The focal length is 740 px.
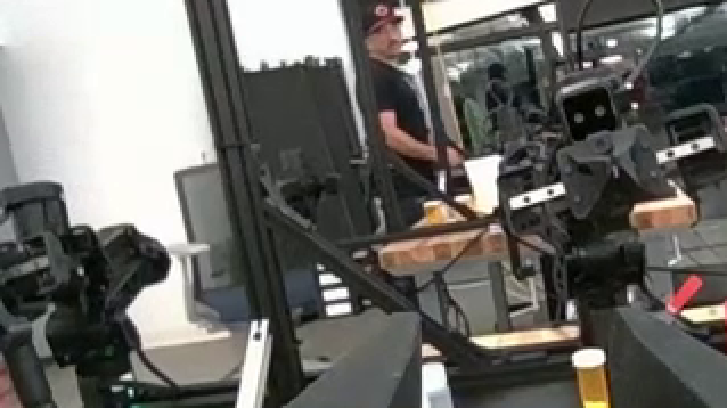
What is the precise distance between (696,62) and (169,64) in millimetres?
2811

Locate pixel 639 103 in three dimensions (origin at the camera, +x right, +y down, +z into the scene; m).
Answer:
(0.233, -0.085, 0.608)

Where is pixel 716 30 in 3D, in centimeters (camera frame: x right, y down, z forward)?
(192.9, -95.0, 387.7)

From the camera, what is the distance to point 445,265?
185.3 cm

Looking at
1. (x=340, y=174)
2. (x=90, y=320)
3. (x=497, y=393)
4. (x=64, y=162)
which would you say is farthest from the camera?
(x=64, y=162)

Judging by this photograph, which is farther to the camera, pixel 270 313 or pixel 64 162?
pixel 64 162

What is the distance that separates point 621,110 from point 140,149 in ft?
12.403

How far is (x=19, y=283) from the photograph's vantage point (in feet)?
2.866

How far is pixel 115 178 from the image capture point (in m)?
4.163

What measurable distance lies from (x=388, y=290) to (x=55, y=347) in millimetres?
410

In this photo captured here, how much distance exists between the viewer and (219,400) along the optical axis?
2.933ft

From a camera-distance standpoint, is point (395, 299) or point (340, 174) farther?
point (340, 174)

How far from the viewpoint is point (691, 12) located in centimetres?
390.3

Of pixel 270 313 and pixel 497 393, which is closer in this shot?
pixel 497 393

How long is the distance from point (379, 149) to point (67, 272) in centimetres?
142.3

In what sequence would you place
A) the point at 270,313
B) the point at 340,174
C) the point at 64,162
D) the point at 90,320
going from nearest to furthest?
the point at 270,313 → the point at 90,320 → the point at 340,174 → the point at 64,162

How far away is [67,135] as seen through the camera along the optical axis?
13.805 feet

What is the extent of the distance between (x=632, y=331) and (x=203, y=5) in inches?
29.45

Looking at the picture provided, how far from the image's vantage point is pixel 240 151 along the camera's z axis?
2.667 ft

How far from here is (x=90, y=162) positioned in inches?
164.97

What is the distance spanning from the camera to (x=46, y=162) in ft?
13.935

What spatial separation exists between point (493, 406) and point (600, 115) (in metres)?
0.300

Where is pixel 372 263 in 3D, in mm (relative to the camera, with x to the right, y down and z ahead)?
(31, 156, 1976)
